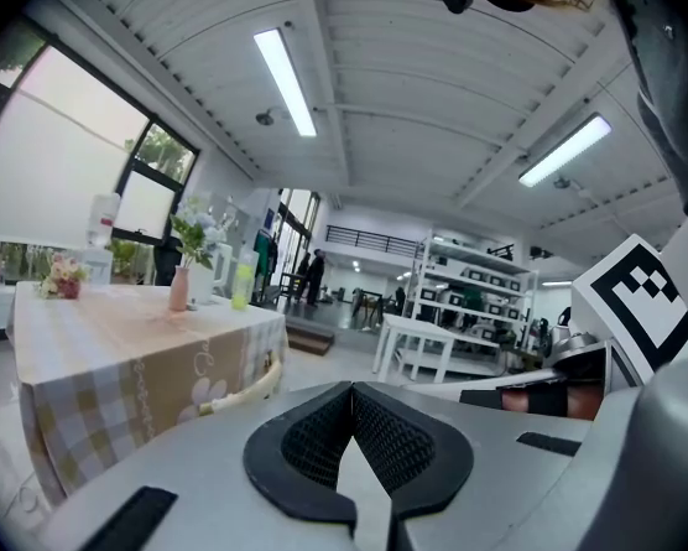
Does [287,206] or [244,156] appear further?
[287,206]

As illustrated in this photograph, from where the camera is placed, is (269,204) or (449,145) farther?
(269,204)

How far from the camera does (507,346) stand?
2.05 metres

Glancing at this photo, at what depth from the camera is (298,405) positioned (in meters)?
0.07

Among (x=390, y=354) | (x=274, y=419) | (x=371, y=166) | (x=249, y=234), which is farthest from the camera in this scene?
(x=249, y=234)

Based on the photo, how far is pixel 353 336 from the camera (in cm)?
318.7

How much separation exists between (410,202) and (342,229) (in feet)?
5.85

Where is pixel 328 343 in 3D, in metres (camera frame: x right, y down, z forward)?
(-0.224, 0.977, 2.569)

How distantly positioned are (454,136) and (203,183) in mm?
3354

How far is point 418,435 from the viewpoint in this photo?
5.2 cm

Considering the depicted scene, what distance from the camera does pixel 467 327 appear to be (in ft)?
8.61

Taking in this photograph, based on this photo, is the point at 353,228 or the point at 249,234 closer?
the point at 249,234

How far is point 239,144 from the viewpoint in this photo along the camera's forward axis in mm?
2522

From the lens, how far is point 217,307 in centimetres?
60.0

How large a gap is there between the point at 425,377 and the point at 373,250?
111.57 inches

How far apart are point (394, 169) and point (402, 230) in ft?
5.72

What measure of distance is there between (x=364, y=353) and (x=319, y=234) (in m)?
2.91

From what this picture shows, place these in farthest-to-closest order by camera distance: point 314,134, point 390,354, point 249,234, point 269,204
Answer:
point 269,204
point 249,234
point 314,134
point 390,354

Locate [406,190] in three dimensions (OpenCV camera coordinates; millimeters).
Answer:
(1043, -1454, 2962)

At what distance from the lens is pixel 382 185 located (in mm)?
3014

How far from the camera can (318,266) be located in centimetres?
428.3

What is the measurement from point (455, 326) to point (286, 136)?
12.944 ft

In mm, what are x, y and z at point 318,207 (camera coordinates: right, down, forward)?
(-617, -1671, 4463)
